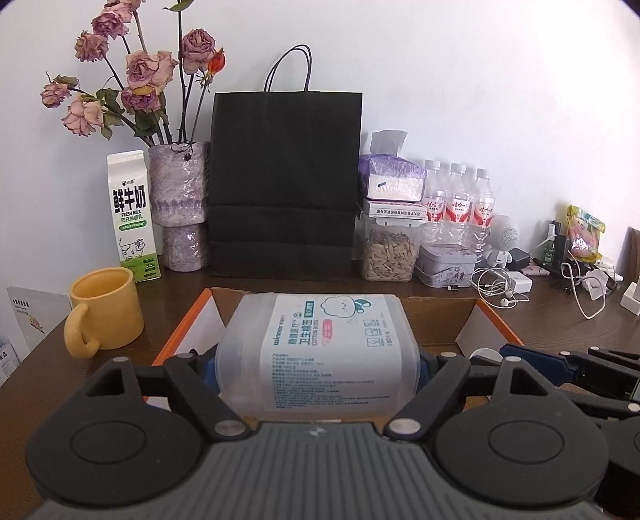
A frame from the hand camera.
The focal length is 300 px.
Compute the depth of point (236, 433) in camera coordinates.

Roughly 57 mm.

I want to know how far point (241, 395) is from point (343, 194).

About 416 mm, straight-line.

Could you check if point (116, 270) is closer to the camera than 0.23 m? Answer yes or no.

no

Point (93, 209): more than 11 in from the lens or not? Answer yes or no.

yes

